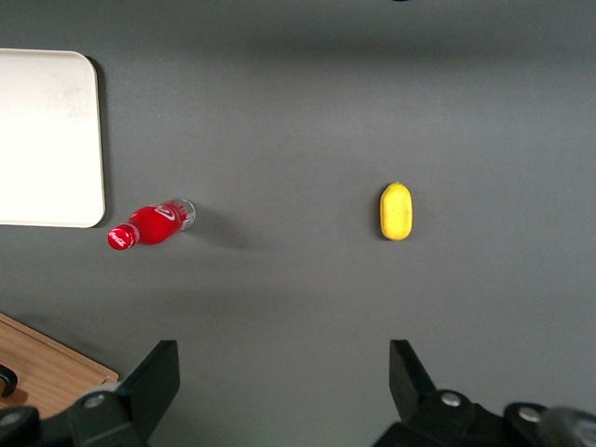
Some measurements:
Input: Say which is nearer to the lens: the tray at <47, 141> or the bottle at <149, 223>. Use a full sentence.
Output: Of the tray at <47, 141> and the bottle at <149, 223>, the camera is closer to the bottle.
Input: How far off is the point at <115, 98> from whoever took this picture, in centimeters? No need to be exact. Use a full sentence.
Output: The range from the camera to the point at <115, 98> is 55cm.
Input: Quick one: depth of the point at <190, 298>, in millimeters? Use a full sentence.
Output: The point at <190, 298> has a depth from the camera of 602mm.
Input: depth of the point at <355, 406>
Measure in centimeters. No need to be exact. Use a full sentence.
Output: The z-distance from the camera to the point at <355, 406> is 63cm.
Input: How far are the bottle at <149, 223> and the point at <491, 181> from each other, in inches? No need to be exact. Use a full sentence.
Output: The distance separating the bottle at <149, 223> and the point at <491, 181> is roughly 20in.
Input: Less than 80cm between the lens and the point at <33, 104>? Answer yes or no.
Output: Yes
